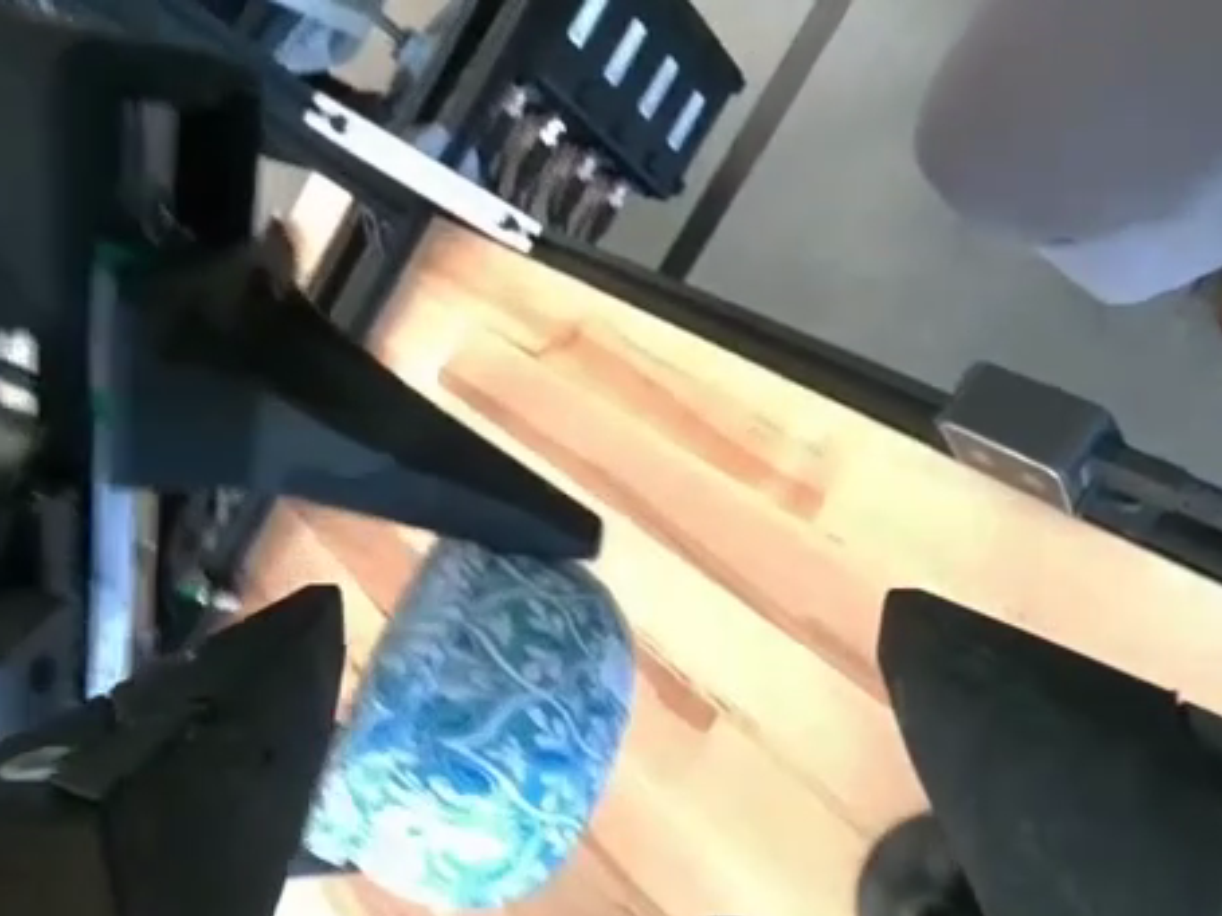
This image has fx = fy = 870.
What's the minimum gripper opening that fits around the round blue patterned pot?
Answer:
Approximately 3.8 centimetres.
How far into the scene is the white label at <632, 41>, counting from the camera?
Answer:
Approximately 65.1 centimetres.
